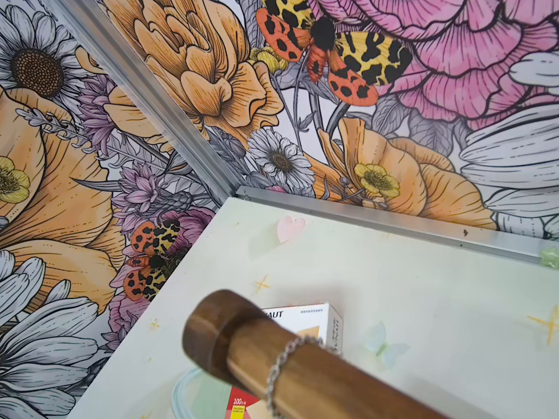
(1) Estimate depth: the surface at [14, 353]. In m, please.
Solution: approximately 0.478 meters
(2) I need the actual distance from the surface at [6, 250] to the surface at [376, 288], not the on-screen one. In m, please.
Solution: approximately 0.503 meters
(3) How far is the surface at [376, 288] from where the picture was taken, in m?
Solution: approximately 0.340 meters
(4) Which is nearer to the camera, would you say: the surface at [264, 40] or the surface at [350, 34]?
Solution: the surface at [350, 34]
(5) Tell me which of the surface at [302, 367] and the surface at [88, 35] sits nearer to the lens.
Solution: the surface at [302, 367]
